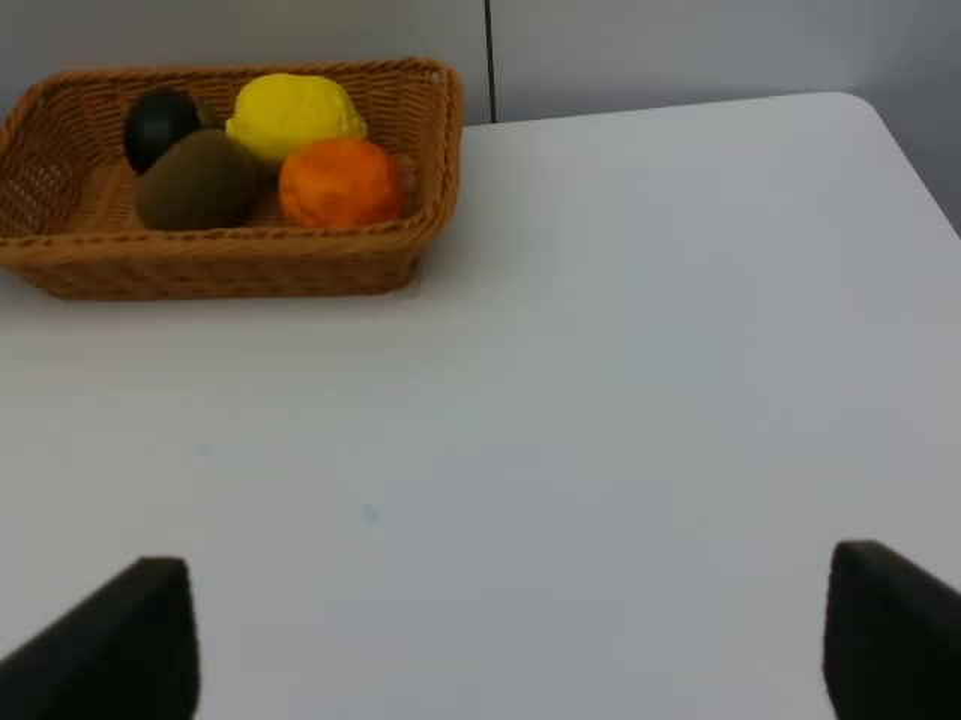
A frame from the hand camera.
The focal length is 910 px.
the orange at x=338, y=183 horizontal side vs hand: Left
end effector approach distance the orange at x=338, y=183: 42.2 cm
